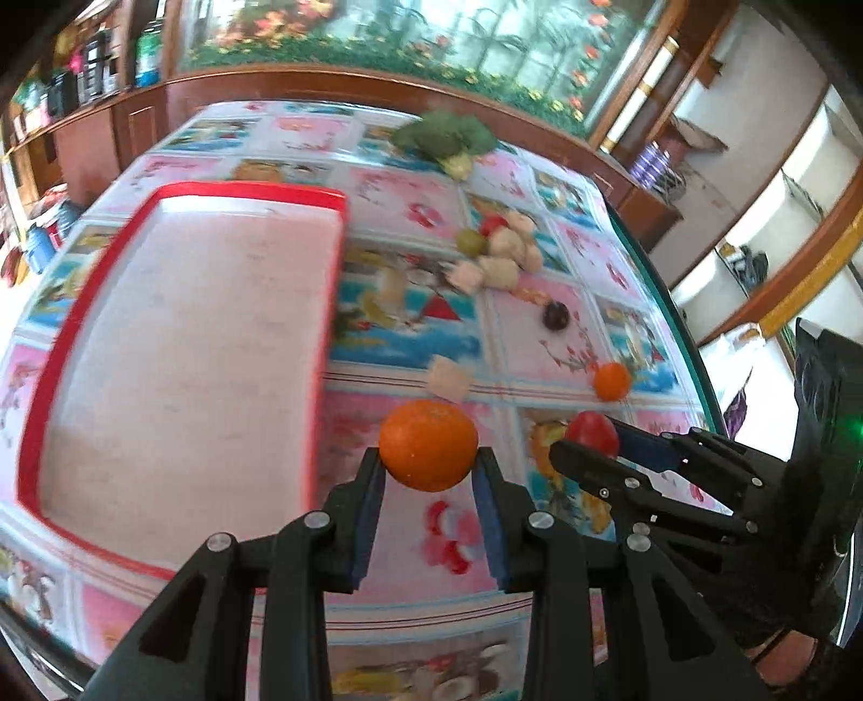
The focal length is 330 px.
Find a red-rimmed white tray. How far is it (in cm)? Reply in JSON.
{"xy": [172, 422], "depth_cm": 14.9}
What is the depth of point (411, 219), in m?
0.309
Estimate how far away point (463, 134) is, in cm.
36.0
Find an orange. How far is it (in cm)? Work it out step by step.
Location: (430, 441)
Opposite edges: (380, 433), (475, 457)
Size in pixels = sqrt((475 - 380)^2 + (457 - 433)^2) = 98 px
True size ≈ 3.3 cm
Distance from the camera = focal length * true size / size in pixels = 330 * 3.3 / 98 = 11.1 cm
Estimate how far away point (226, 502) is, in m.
0.141
